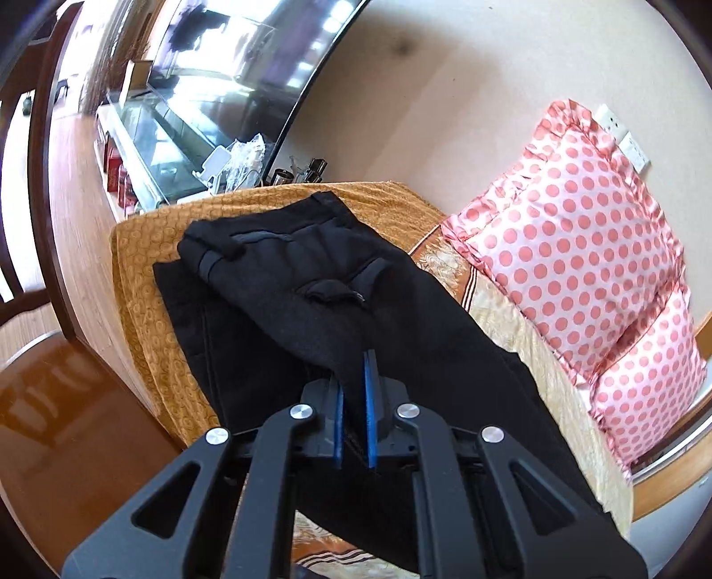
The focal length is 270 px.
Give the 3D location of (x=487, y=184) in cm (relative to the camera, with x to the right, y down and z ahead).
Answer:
(30.0, -24.1, 53.5)

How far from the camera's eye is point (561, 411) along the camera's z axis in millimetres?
314

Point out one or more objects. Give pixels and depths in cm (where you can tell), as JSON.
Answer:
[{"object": "glass-topped TV stand", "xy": [147, 142]}, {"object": "orange patterned cover", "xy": [147, 285], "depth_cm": 14.2}]

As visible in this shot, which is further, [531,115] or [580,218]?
[531,115]

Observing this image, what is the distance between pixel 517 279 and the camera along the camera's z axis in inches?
17.48

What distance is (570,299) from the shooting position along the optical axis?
40.3cm

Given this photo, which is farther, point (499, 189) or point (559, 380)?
point (499, 189)

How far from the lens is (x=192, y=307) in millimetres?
129

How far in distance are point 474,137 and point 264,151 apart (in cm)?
50.4

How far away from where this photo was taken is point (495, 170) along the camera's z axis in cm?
51.3

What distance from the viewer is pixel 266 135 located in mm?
587

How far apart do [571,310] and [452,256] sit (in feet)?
0.894

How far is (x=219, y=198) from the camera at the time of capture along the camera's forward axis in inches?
8.98

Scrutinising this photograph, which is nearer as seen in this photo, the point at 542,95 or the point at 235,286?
the point at 235,286

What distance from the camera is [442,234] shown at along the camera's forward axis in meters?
0.474

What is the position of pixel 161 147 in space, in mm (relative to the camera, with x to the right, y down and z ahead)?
(-710, -525, 712)

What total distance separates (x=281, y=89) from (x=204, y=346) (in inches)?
26.13

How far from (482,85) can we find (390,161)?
312 mm
